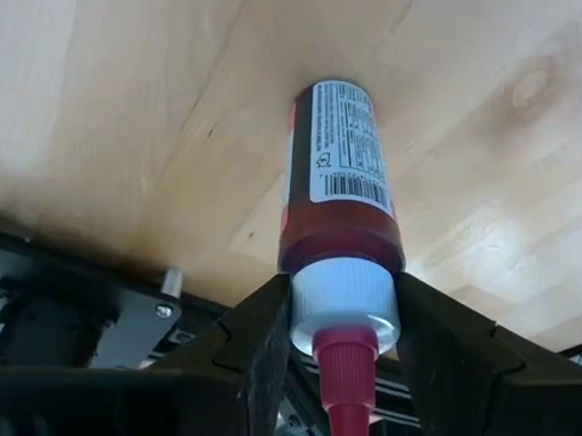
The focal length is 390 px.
What's the distance to the surface at (354, 137) from the camera position (metres)? Format: JSON
Answer:
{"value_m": 0.125}
Work out which of the surface at (551, 393) and the surface at (93, 199) is closer to the camera. Format: JSON
Answer:
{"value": "surface at (551, 393)"}
Looking at this photo, what's the depth of the surface at (524, 97) (metres)? Format: JSON
Answer:
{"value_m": 0.151}
Can you measure the surface at (418, 190) to the surface at (56, 153) (metres)? Format: JSON
Answer:
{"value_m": 0.166}
Work out how far the surface at (418, 190) is from the camera's viewpoint. I need it in metres. Format: JSON
Answer:
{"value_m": 0.187}
